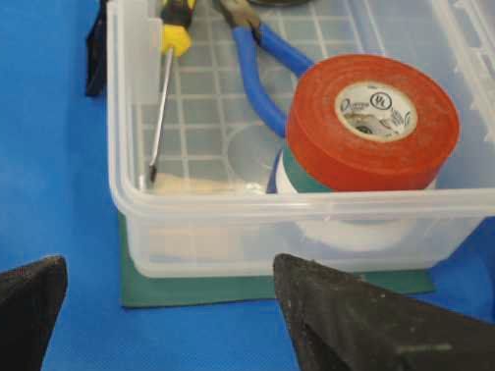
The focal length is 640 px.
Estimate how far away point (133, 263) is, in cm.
32.9
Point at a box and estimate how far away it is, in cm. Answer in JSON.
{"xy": [207, 221], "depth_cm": 26.2}
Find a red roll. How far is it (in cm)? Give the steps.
Position in the image: (373, 125)
Edges: (288, 123), (459, 123)
Size in the image = 459 - 288 = 171 px
Actual size ≈ 7.5 cm
Depth = focal length × actual size / size in the image = 640 × 7.5 / 171 = 28.1 cm
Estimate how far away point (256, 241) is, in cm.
29.8
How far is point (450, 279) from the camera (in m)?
0.332
